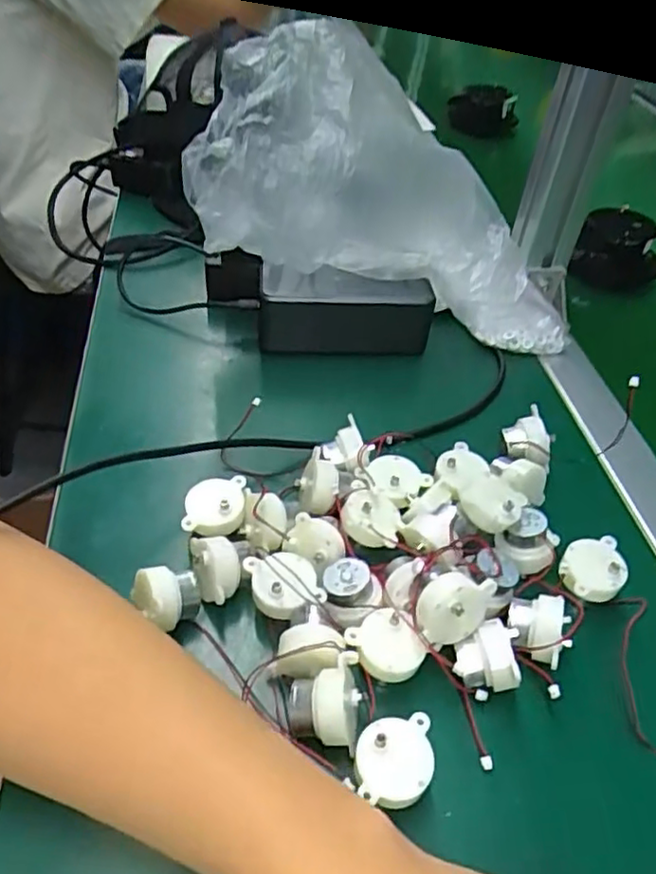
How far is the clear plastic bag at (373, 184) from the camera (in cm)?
47.2
